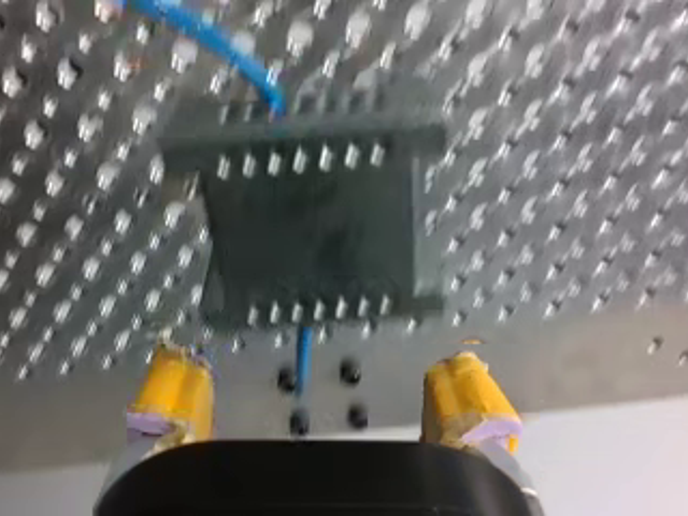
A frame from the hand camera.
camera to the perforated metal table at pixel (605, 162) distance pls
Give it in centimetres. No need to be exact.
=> 25 cm.
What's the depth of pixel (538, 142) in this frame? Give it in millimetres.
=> 246 mm.
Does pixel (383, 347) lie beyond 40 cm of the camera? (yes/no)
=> No.
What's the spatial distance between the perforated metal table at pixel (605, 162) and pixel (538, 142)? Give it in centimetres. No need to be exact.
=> 3 cm.
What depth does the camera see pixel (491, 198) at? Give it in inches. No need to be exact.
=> 10 in.
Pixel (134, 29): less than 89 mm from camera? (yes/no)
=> No.
